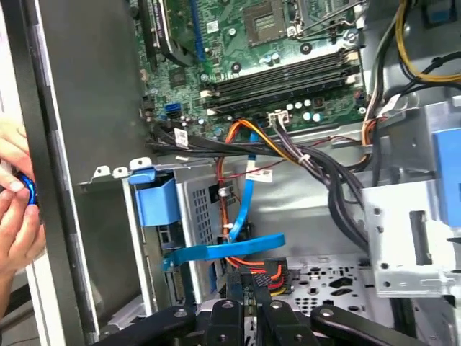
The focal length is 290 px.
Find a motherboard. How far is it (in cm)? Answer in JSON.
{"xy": [221, 61], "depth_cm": 31.8}
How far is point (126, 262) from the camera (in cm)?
27.7
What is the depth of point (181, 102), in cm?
33.6
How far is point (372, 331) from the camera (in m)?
0.096
